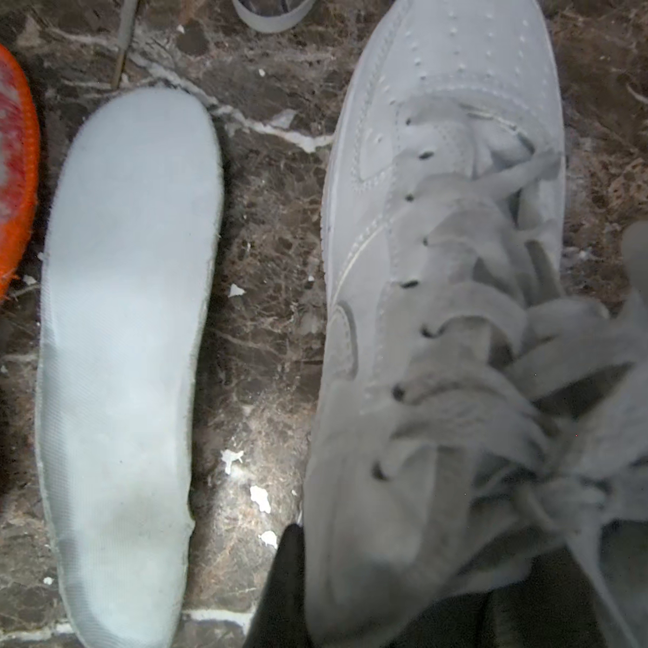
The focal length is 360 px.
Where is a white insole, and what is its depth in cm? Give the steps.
Position in the image: (126, 348)
Opposite edges: (39, 359), (195, 373)
Apparent size = sqrt((195 - 39)^2 + (373 - 359)^2) = 157 px
Real size ≈ 7.4 cm
Distance from the camera = focal length * real size / apparent size = 360 * 7.4 / 157 = 17.0 cm
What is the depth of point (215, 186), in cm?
17.2
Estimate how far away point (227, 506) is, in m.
0.187
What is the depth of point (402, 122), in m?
0.109
